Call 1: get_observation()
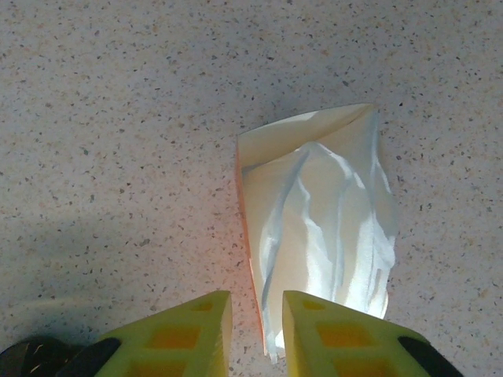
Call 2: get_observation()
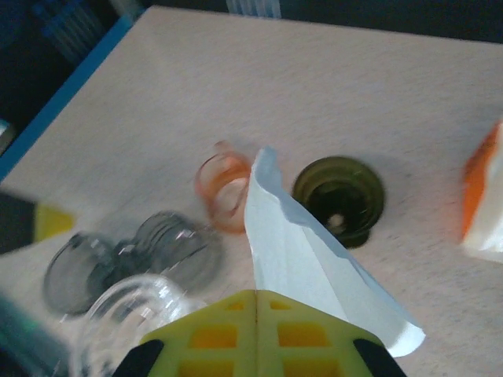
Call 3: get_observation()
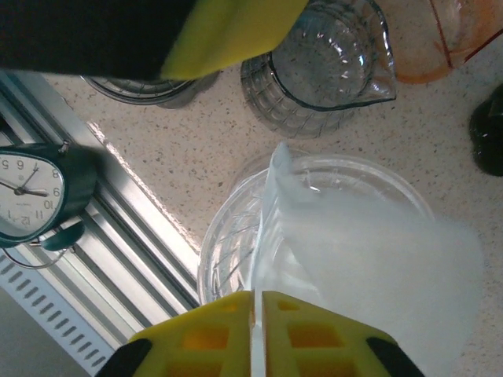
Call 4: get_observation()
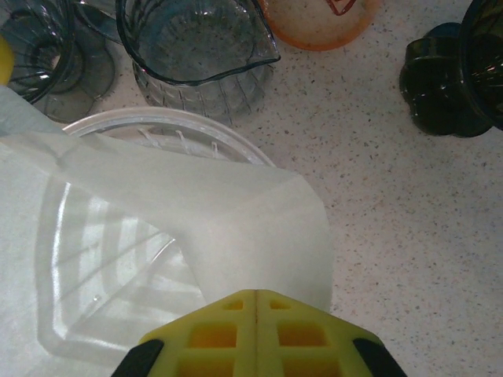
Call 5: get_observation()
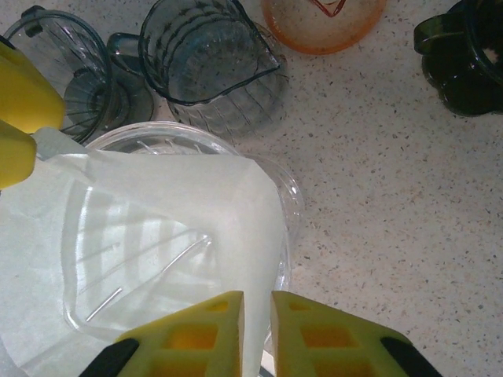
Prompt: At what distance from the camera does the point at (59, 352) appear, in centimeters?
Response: 12.4 cm

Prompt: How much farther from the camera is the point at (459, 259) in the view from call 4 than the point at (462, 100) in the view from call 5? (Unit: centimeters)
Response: 4.1 cm

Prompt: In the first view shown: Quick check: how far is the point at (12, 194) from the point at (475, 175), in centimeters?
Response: 32.7 cm

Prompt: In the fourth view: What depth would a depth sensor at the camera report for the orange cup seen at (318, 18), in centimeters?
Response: 25.9 cm

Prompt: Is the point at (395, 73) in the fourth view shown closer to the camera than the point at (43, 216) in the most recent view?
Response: no

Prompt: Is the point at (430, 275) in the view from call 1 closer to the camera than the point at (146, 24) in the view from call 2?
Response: yes

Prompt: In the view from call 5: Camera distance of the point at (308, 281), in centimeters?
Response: 28.1 cm

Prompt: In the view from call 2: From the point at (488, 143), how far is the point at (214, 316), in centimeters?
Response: 39.7 cm

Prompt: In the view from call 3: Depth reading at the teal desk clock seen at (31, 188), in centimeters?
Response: 24.8 cm

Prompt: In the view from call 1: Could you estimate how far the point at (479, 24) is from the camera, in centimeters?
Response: 23.5 cm

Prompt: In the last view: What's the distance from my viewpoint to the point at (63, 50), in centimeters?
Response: 25.5 cm

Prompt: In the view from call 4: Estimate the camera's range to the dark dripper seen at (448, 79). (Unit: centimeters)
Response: 24.9 cm

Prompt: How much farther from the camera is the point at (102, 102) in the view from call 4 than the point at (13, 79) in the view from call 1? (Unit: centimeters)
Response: 4.9 cm

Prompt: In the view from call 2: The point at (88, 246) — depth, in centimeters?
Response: 42.2 cm

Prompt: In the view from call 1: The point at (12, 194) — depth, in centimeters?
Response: 20.5 cm

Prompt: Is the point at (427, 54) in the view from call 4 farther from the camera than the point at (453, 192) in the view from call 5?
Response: no

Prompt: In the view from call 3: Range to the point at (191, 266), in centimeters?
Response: 30.9 cm

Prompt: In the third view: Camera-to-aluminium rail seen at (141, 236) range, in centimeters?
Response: 30.4 cm

